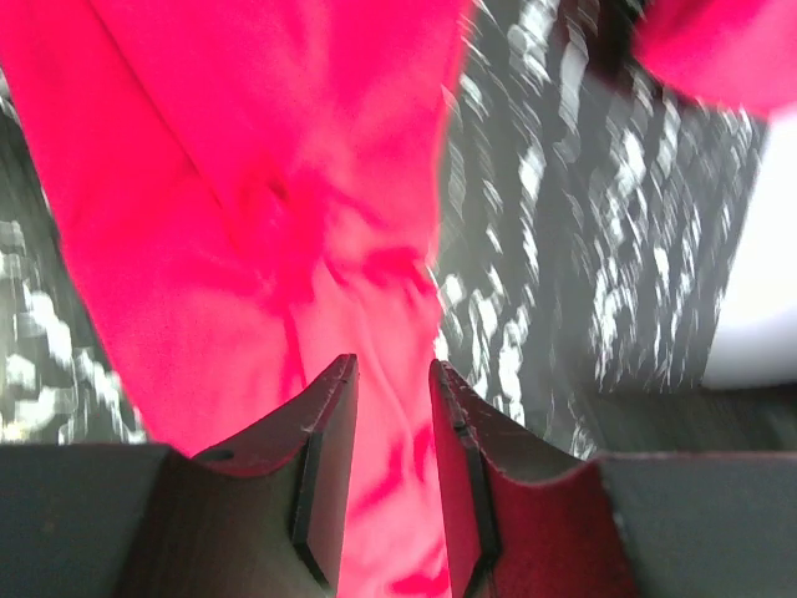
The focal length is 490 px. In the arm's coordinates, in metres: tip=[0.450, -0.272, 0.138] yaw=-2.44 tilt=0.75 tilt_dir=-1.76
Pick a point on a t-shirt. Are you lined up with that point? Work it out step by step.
T-shirt: at (249, 187)
Where the gripper would land, going straight down: (251, 257)
Offset right in the image ~ 0.002 m
Offset up in the image ~ 0.035 m
Image right, in the arm's axes = (cos(yaw), sin(yaw)) = (cos(-2.44), sin(-2.44)) = (-0.764, -0.645)
Image up, in the arm's axes = (-sin(yaw), cos(yaw)) = (0.645, -0.764)
Move = offset right * image right + offset up * image up = 0.002 * (-0.764, -0.645) + 0.035 * (0.645, -0.764) = (0.021, -0.028) m
Goal = tip + move = (0.450, -0.272) + (0.021, -0.028) = (0.471, -0.300) m
Distance to move = sqrt(0.021**2 + (-0.028)**2) = 0.035 m
Lined up (within 0.02 m)? 0.035 >= 0.02, so no
